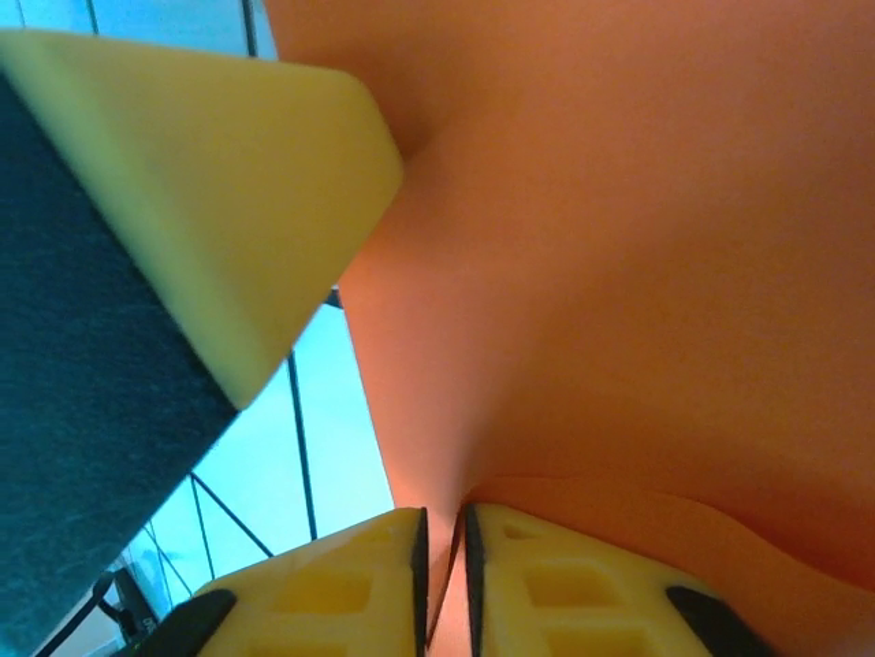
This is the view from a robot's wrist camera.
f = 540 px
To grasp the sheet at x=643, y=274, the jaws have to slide right.
